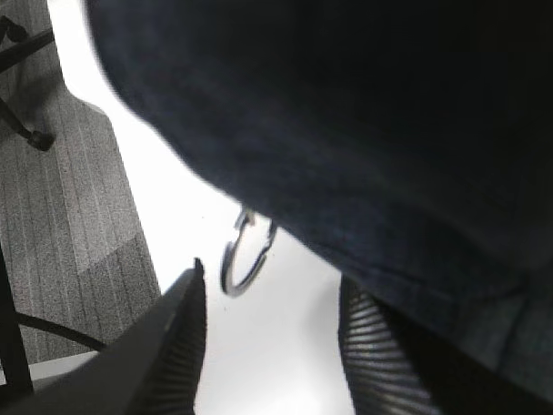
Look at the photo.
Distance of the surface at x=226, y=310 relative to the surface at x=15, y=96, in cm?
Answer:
It's about 191.5 cm.
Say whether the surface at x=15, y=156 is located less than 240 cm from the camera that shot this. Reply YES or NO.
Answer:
YES.
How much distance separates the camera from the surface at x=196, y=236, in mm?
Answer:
It's 215 mm away.
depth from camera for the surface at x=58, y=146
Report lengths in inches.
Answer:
It's about 59.7 in away.
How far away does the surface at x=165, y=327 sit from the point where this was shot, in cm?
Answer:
Maybe 8.6 cm.
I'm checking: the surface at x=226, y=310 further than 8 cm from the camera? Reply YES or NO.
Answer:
YES.
